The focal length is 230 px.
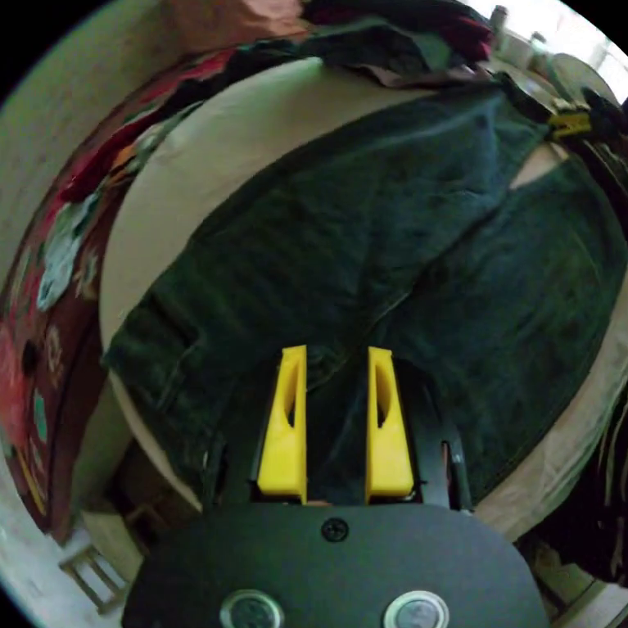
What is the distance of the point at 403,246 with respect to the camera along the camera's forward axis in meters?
0.283

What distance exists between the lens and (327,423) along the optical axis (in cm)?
25.9

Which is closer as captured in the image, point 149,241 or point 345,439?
point 345,439

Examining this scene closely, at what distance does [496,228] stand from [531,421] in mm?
310

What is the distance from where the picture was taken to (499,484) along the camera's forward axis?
0.210 metres

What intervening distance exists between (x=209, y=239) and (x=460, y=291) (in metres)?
0.379

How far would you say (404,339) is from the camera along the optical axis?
0.276m

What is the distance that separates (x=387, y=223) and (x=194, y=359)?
330mm

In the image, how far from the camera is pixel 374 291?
0.275 m

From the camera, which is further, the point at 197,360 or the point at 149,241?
the point at 149,241

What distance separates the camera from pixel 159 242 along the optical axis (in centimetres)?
39.7

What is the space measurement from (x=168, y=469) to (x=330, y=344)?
349 millimetres

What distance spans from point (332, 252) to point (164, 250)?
322mm

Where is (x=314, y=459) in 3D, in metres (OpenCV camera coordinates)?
(-0.003, 0.182, 0.253)

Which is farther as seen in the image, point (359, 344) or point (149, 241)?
point (149, 241)

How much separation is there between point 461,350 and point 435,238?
0.493ft

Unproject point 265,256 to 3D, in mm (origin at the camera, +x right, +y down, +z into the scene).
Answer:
(-69, -82, 324)

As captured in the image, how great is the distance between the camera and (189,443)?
27.6 cm

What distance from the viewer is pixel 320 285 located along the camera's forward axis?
0.304 metres

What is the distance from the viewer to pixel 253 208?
1.139 feet

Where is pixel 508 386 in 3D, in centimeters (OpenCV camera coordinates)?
(27.4, 9.1, 23.9)
